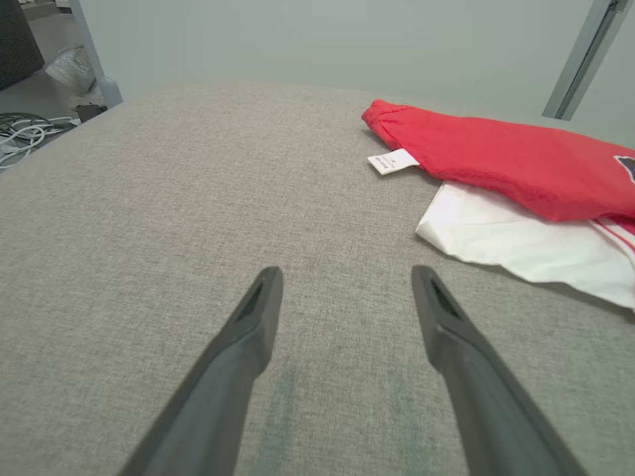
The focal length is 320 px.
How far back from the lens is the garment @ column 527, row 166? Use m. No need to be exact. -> About 0.21 m from the camera.
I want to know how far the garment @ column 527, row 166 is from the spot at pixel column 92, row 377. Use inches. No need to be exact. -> Somewhere around 11 in.
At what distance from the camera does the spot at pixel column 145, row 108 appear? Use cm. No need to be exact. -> It's 35 cm away.
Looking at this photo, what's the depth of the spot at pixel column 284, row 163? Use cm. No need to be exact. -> It's 25 cm away.
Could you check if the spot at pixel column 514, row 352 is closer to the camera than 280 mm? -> Yes
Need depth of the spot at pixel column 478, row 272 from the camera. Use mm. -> Close to 171 mm.
